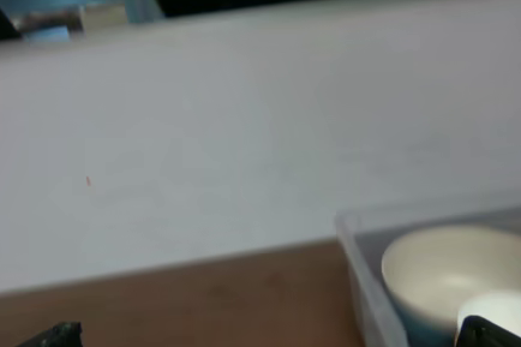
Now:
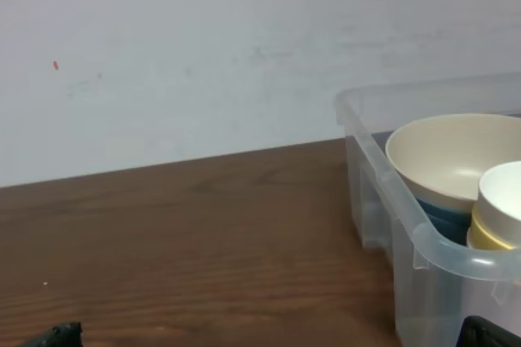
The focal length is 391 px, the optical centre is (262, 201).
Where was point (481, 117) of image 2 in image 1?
[466, 234]
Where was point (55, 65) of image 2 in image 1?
[88, 181]
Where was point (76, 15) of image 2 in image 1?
[109, 137]
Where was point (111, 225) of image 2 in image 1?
[132, 328]
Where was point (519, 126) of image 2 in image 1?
[499, 243]
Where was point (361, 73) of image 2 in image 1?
[360, 180]
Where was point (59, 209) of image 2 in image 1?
[83, 310]
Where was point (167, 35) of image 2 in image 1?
[187, 152]
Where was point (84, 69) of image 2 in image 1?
[113, 181]
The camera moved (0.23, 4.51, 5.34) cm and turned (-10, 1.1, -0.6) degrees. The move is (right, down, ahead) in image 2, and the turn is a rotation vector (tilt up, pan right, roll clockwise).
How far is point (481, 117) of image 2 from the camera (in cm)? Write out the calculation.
In image 1: (466, 234)
Lens distortion: small
Without the rotation = (466, 234) rotated by (10, -1.1, 0.6) degrees = (457, 168)
Disparity in y = 168 − 117 = 51 px
Pixels from centre = 168 − 201 = -33 px
Depth = (focal length × move down − pixels from centre × move ahead) / disparity = (391 × 4.51 − (-33) × 5.34) / 51 = (1763.41 − (-176.22)) / 51 = 1939.63 / 51 = 38.0 cm
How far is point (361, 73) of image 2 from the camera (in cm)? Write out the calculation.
In image 1: (360, 180)
Lens distortion: small
Without the rotation = (360, 180) rotated by (10, -1.1, 0.6) degrees = (355, 111)
Disparity in y = 111 − 73 = 38 px
Pixels from centre = 111 − 201 = -90 px
Depth = (focal length × move down − pixels from centre × move ahead) / disparity = (391 × 4.51 − (-90) × 5.34) / 38 = (1763.41 − (-480.6)) / 38 = 2244.01 / 38 = 59.1 cm
